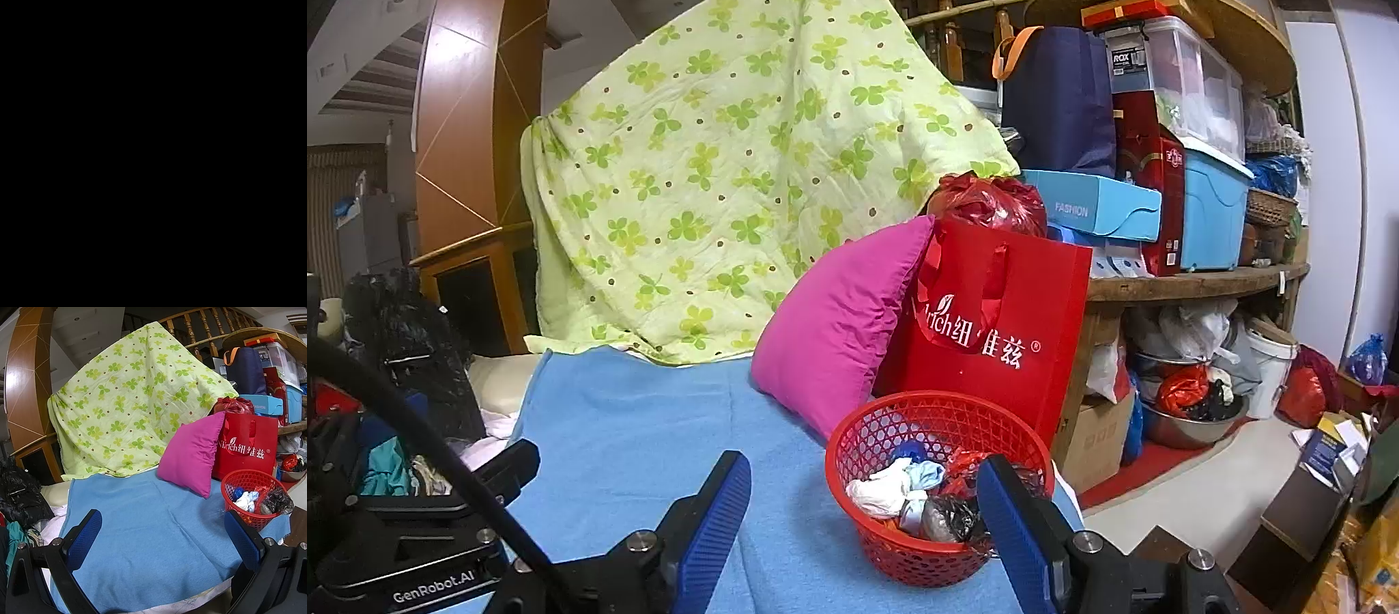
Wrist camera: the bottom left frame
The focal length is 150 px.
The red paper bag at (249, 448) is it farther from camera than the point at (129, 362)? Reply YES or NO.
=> NO
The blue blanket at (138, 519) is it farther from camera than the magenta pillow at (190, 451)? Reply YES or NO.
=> NO
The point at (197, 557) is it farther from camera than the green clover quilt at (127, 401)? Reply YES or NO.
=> NO
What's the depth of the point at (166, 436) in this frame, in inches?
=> approx. 44 in
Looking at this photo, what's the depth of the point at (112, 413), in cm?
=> approx. 112 cm
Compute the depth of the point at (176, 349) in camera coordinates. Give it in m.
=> approx. 0.93 m
